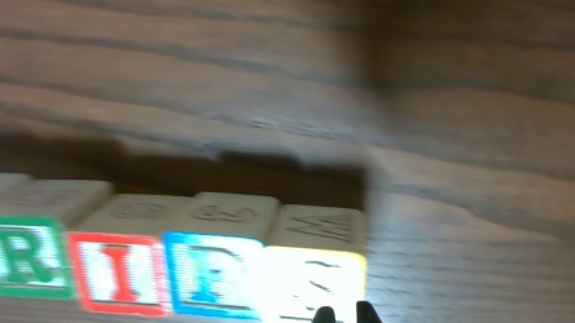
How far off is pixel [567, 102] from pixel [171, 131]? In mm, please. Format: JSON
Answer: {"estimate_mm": 130}
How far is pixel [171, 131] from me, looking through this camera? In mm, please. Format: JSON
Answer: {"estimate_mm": 149}
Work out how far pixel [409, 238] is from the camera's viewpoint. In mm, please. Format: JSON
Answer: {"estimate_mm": 147}
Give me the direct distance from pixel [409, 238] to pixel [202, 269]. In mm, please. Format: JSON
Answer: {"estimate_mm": 72}
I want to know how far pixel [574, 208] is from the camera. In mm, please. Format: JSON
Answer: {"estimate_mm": 134}
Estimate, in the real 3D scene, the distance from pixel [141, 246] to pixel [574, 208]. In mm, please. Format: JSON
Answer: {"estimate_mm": 143}
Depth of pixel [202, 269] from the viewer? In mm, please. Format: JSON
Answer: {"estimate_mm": 129}
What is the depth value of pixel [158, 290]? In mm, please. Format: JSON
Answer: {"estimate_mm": 135}
